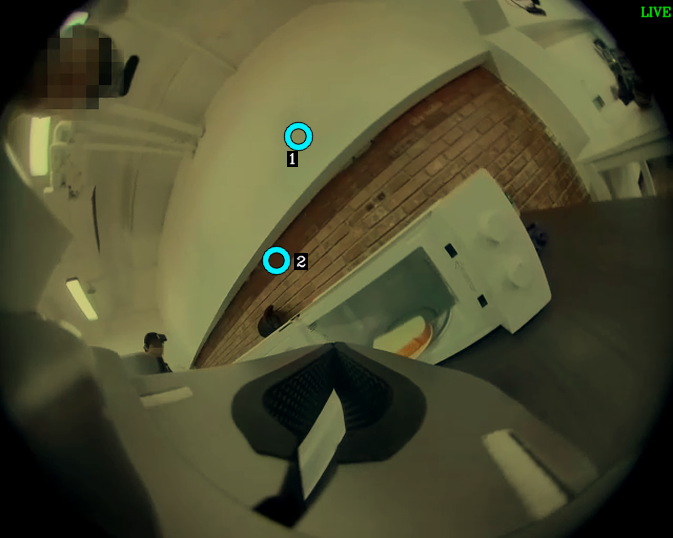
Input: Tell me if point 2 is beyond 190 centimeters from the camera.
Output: no
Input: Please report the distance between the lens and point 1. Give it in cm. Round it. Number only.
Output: 63
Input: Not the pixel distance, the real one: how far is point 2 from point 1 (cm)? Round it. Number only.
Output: 71
